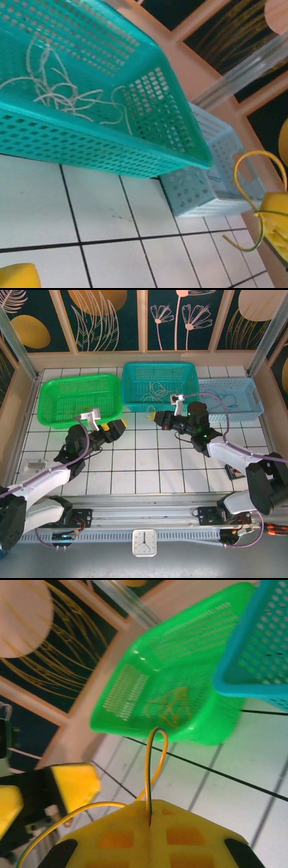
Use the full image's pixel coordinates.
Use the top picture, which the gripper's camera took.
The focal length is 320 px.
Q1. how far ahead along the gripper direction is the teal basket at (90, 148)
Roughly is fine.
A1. 0.23 m.

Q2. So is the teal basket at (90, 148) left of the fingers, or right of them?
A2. Left.

